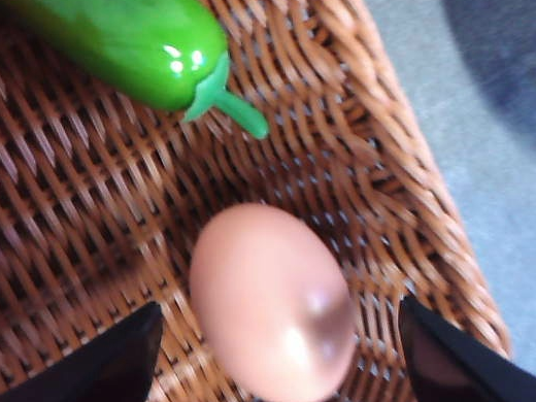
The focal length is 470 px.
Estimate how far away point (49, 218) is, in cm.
13.7
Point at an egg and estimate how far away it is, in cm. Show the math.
Position in the image: (272, 304)
Edge pixels: (204, 333), (344, 277)
Size in pixels = √((344 - 204)² + (333 - 277)²) = 151 px
Actual size ≈ 4.3 cm
Distance = focal length × actual size / size in pixels = 470 × 4.3 / 151 = 13.4 cm
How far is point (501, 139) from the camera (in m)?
0.223
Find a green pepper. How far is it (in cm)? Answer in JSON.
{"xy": [110, 10], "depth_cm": 11.1}
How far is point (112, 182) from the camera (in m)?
0.145
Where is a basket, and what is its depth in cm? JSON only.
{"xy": [94, 193], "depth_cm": 14.4}
